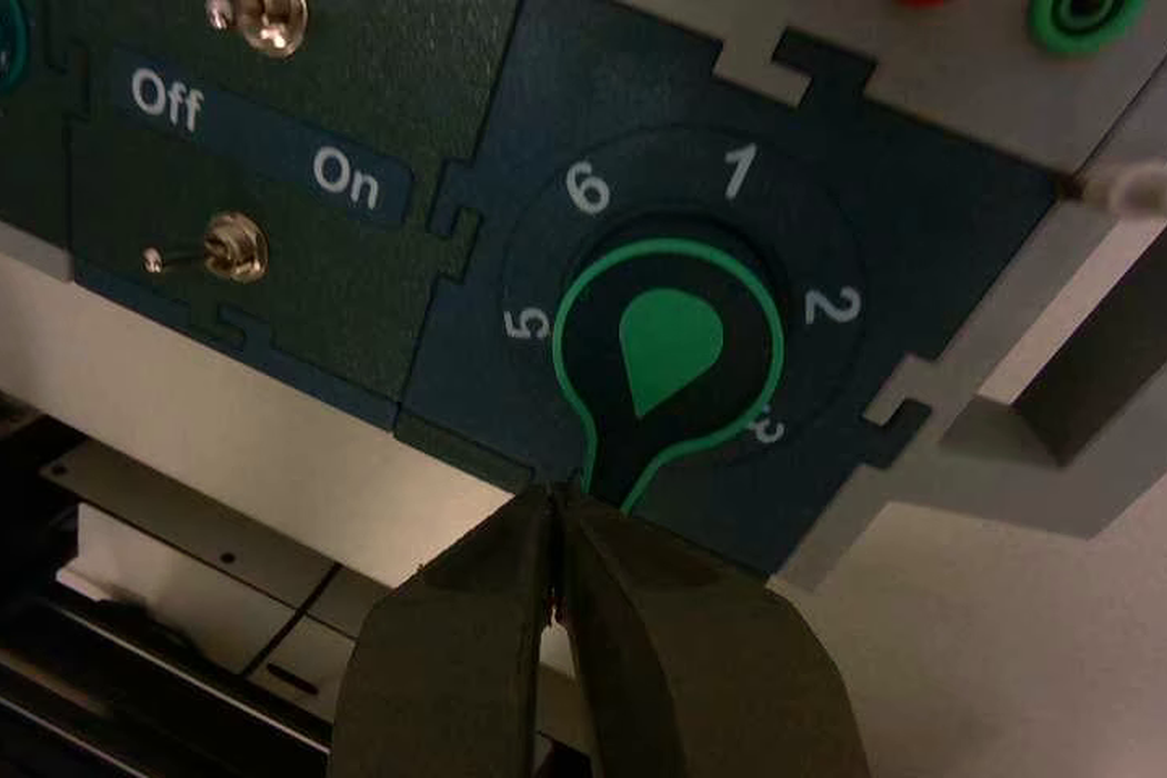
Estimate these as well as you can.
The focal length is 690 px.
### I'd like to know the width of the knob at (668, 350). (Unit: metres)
About 0.040 metres across.

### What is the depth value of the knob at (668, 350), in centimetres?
12.4 centimetres or so.

